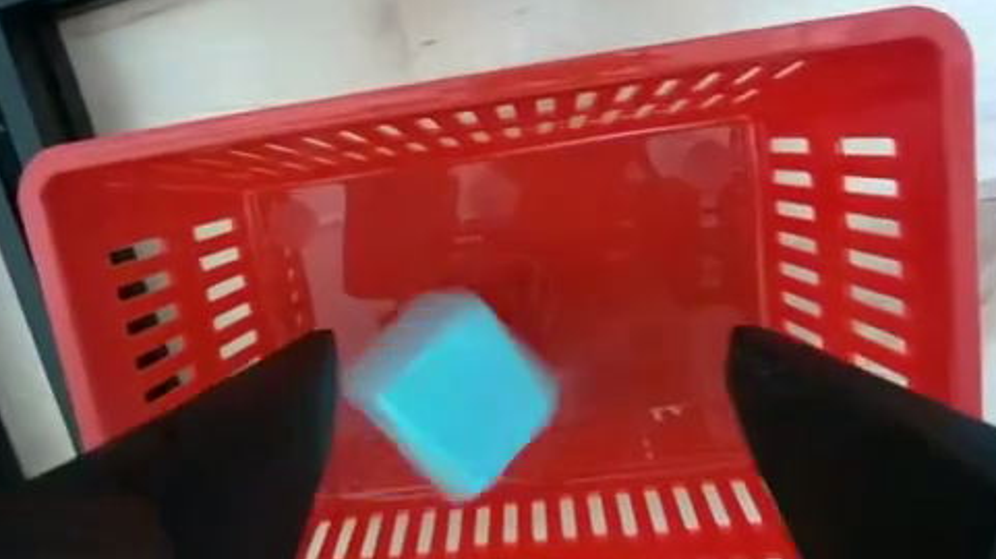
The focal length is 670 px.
To line the hand up with the red bin @ (914,174), how far left or right, and how far up or down (m)? Leave out the unit. Positive means left and up.
(-0.062, +0.029)
how far do the fingers have to go forward to get to the red bin @ (914,174)
Answer in m. Leave out the unit.
0.009
